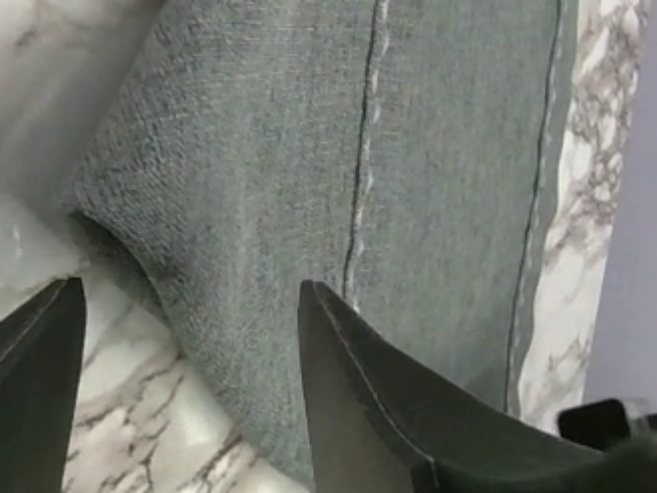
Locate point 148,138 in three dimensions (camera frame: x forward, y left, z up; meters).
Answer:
(0.165, 0.039, 0.023)

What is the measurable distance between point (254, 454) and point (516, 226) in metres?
0.197

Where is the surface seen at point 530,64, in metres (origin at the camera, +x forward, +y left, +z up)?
(0.366, -0.091, 0.083)

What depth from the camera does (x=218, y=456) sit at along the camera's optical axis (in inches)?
9.80

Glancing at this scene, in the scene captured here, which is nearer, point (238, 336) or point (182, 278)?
point (182, 278)

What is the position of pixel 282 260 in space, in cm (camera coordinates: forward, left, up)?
(23.7, 1.4, -0.4)

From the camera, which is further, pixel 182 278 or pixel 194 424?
pixel 194 424

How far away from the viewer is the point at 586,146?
47.5cm

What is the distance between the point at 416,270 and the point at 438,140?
2.10 inches

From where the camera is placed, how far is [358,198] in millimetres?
272

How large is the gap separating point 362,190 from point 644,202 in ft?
1.211

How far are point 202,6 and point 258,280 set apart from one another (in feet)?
0.275

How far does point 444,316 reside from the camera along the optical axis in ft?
1.186

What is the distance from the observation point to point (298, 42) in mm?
216

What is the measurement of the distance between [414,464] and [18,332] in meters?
0.066

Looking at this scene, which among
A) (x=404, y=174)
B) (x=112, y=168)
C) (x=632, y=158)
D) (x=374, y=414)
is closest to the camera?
(x=374, y=414)

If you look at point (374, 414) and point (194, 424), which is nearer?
point (374, 414)

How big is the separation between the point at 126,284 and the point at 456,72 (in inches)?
6.75

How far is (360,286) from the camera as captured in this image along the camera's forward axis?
288mm

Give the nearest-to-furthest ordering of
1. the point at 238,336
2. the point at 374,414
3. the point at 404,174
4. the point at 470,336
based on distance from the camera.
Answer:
1. the point at 374,414
2. the point at 238,336
3. the point at 404,174
4. the point at 470,336

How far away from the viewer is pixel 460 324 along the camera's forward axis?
14.92 inches

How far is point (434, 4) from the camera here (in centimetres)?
28.2

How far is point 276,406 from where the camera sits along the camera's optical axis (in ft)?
0.833
